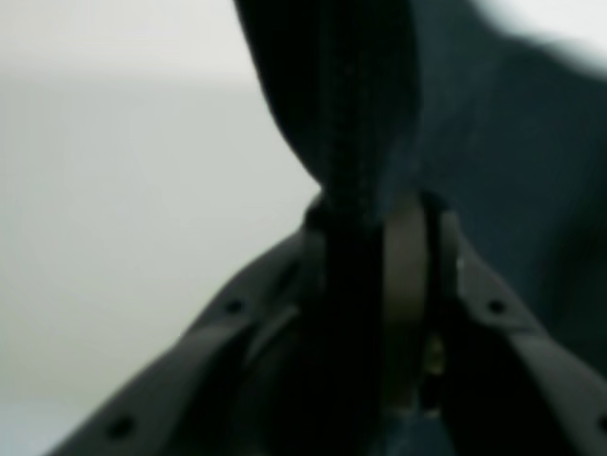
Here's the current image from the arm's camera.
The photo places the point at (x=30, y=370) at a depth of 256 mm.
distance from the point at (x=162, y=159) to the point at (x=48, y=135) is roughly 60 mm
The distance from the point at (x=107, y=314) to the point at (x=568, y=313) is 206 mm.
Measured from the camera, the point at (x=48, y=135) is 277 mm away.
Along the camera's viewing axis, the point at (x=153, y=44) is 277 mm out.
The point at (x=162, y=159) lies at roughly 264 mm from the camera.
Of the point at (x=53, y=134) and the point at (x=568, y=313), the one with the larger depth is the point at (x=53, y=134).
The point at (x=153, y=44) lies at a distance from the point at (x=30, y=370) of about 168 mm.
